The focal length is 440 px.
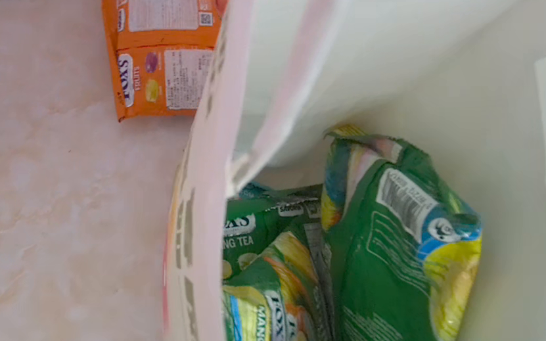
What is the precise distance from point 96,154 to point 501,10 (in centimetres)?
32.0

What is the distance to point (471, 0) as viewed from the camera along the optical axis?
0.533ft

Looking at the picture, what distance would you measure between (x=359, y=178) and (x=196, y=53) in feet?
0.778

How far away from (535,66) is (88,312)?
0.331 metres

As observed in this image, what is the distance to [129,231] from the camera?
1.212 ft

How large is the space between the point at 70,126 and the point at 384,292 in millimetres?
312

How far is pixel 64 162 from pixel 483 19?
329 millimetres

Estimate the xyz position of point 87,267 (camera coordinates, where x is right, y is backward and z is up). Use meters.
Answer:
(-0.158, -0.351, -0.077)

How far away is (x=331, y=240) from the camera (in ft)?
0.701

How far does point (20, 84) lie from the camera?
1.243 ft

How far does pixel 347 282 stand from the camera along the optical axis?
7.97 inches

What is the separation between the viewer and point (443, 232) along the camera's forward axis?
0.168 metres

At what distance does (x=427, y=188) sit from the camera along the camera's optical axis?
0.578 feet

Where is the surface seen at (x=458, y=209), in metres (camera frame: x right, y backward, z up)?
(0.065, -0.169, -0.014)

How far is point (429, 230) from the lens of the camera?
0.172m

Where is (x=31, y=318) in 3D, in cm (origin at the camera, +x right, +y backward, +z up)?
(-19.7, -32.8, -11.3)

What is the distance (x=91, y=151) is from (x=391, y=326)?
29.8 centimetres

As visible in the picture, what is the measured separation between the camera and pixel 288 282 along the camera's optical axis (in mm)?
203
